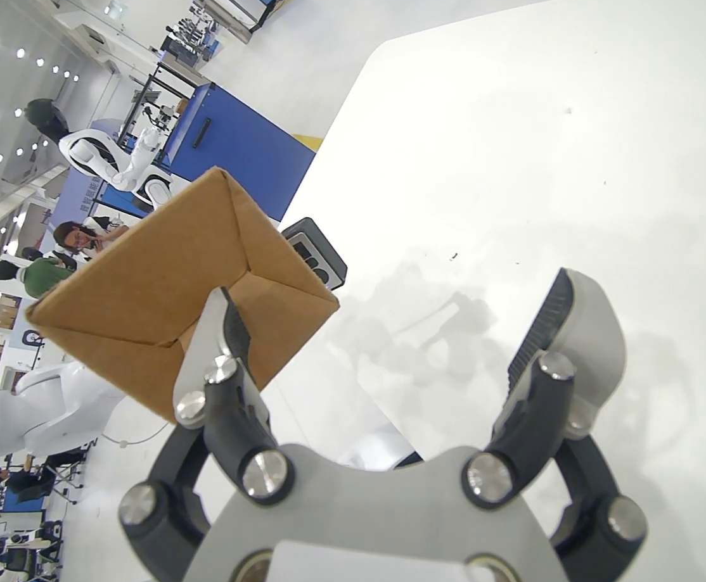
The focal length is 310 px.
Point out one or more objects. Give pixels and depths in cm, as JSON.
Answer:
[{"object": "carton", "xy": [168, 280], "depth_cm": 12.2}]

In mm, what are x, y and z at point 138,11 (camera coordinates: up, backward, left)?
(4842, -4827, 3755)

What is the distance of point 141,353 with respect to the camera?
0.125 metres

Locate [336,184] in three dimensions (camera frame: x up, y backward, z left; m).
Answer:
(0.212, -0.599, 0.024)

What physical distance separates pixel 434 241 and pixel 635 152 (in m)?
0.220

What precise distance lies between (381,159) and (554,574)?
1.810 ft

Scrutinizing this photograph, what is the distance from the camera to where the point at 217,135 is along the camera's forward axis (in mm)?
1248

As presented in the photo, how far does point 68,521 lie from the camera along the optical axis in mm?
3768

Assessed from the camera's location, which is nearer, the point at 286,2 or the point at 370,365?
the point at 370,365

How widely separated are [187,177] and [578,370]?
4.924 feet

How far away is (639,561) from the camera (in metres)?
0.191

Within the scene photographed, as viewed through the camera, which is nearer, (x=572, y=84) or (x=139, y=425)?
(x=572, y=84)

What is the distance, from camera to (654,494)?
0.642 feet

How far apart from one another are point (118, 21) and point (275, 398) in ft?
23.489

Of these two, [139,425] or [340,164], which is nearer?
[340,164]

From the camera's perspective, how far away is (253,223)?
12.8 centimetres

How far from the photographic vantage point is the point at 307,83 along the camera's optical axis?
285.3cm

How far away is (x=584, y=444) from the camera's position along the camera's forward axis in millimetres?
74
